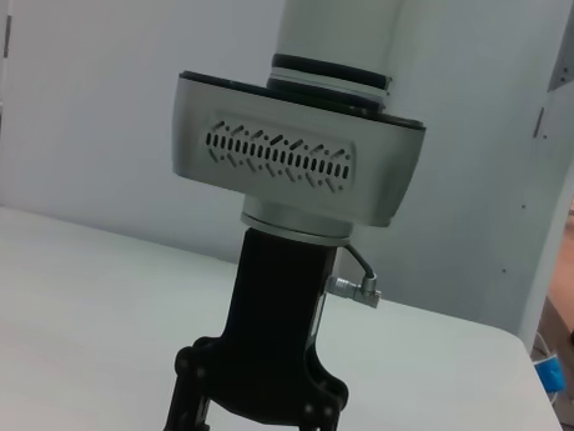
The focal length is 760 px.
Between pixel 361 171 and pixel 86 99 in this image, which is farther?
pixel 86 99

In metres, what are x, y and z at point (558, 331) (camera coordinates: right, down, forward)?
(1.166, 0.502, 3.362)

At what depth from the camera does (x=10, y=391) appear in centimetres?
46.5

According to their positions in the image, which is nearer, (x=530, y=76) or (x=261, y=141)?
(x=261, y=141)

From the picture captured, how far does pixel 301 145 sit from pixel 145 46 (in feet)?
1.707

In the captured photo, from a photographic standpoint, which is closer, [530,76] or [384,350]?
[384,350]

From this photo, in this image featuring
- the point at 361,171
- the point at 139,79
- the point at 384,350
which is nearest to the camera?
the point at 361,171

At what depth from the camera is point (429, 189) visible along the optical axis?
0.829m

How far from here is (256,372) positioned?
1.139 feet

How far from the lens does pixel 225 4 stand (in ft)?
2.545

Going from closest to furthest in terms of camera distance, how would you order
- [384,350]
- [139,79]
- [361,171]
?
[361,171] < [384,350] < [139,79]

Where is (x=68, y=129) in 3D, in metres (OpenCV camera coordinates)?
(-0.235, -0.093, 0.809)

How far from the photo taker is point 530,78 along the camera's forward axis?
80.5cm

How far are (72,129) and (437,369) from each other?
0.449 meters

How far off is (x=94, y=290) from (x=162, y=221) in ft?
0.628

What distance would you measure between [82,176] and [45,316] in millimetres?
271

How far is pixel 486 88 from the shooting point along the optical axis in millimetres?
807

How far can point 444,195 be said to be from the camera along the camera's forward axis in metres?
0.831

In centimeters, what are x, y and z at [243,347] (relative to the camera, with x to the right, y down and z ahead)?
(-2.0, 6.1, 34.7)

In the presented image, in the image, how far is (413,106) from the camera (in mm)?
808

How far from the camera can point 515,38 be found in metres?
0.796

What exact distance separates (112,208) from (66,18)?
0.205 meters

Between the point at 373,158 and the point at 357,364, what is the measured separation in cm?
34.4
